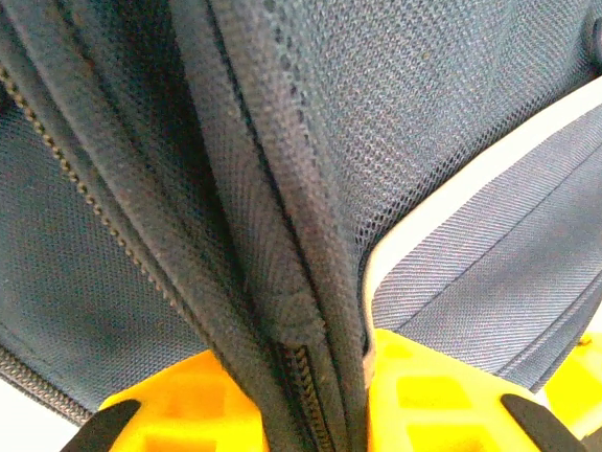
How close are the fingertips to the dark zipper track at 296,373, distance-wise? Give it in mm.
My estimate: 30 mm.
